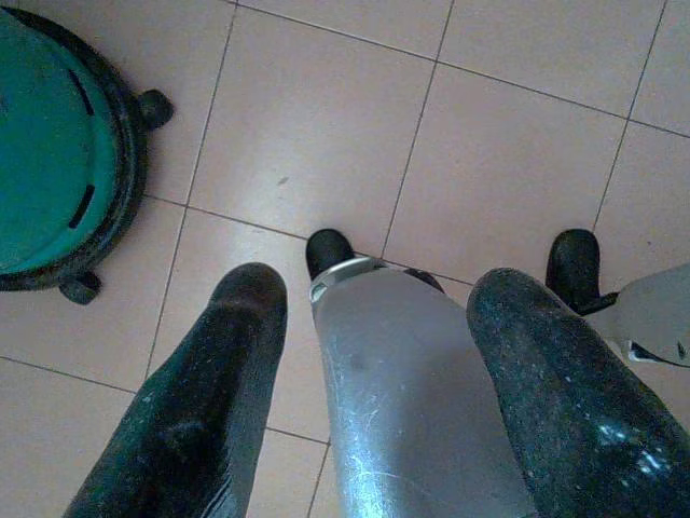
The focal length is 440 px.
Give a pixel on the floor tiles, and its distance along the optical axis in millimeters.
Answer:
(325,130), 603 millimeters

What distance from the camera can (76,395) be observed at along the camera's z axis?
2.070ft

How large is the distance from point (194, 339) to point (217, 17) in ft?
2.082

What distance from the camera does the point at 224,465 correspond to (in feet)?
0.195

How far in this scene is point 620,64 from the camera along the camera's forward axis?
0.600 metres

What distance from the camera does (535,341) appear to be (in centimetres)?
7.3

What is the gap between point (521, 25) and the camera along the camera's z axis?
0.592 metres

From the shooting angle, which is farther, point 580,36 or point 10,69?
point 580,36

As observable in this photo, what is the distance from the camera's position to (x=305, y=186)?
0.614 meters

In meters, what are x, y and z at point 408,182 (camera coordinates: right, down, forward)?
(0.085, -0.110, 0.617)

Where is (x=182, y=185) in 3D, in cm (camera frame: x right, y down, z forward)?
(-23.1, -10.6, 60.6)

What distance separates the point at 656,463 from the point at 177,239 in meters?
0.632

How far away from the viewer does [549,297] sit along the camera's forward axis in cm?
8.3

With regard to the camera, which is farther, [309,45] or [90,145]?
[309,45]

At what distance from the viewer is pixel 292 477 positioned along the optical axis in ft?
2.165

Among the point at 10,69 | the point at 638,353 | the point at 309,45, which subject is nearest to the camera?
the point at 10,69

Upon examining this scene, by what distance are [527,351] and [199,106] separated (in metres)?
0.615

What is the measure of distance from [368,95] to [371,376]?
529mm
